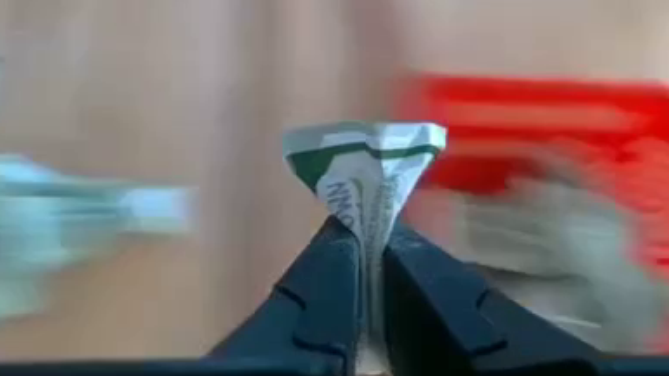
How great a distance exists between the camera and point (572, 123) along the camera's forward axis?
0.226 meters

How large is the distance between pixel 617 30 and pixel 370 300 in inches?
10.10

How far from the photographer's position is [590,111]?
22.1cm

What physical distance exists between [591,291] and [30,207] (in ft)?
0.707

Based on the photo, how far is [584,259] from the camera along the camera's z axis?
0.212 m

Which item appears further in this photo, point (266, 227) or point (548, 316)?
point (266, 227)

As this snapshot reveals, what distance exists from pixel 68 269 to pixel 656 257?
0.226 meters

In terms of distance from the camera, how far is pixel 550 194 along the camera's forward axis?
224mm

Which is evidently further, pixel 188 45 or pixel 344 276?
pixel 188 45

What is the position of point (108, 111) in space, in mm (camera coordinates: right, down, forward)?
(-98, -33, 239)

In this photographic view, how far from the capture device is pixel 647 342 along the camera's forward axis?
0.207 metres

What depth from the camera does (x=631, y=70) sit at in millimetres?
280

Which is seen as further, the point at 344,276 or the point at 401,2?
the point at 401,2

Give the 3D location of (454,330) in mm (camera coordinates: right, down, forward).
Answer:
(14, 16, 66)

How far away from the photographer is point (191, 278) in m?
0.223

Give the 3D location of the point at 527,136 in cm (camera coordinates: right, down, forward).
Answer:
(7.8, -2.1, 22.8)

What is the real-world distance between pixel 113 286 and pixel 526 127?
17.3cm

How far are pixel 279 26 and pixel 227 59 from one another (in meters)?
0.030

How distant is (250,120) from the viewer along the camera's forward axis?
246mm

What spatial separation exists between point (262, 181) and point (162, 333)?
7.2 cm

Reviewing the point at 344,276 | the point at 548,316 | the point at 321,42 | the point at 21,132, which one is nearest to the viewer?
the point at 344,276

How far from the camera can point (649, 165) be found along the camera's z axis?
0.225 metres

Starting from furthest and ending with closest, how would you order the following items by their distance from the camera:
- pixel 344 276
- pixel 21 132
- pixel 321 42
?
1. pixel 321 42
2. pixel 21 132
3. pixel 344 276
